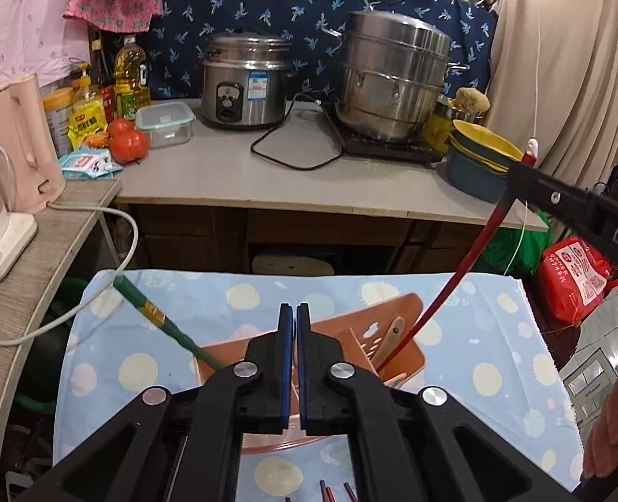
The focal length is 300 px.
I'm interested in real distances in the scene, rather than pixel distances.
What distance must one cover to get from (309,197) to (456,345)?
1.169 feet

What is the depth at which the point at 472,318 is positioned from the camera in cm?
40.9

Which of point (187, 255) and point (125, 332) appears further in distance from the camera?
point (187, 255)

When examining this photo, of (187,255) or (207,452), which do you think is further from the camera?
(187,255)

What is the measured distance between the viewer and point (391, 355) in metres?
0.264

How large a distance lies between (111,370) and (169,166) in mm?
433

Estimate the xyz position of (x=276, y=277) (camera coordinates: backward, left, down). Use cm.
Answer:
(-42.7, 4.7, 3.9)

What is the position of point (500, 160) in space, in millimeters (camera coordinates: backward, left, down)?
(-555, -445, -202)

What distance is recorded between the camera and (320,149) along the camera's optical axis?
70.6cm

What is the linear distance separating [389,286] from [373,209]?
6.74 inches

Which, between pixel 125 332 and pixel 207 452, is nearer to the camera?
pixel 207 452

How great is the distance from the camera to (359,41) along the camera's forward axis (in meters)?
0.539

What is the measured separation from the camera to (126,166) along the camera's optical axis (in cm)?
54.0

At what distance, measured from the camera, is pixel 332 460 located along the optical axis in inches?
9.87

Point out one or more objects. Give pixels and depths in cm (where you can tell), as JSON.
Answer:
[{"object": "white cable", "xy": [134, 226]}, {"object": "green chopstick", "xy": [164, 324], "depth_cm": 14.8}, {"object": "dotted cloth", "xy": [486, 384], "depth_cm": 32.3}]

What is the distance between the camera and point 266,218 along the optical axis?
648 millimetres

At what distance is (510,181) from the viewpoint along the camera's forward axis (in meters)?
0.133

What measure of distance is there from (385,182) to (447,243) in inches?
12.54
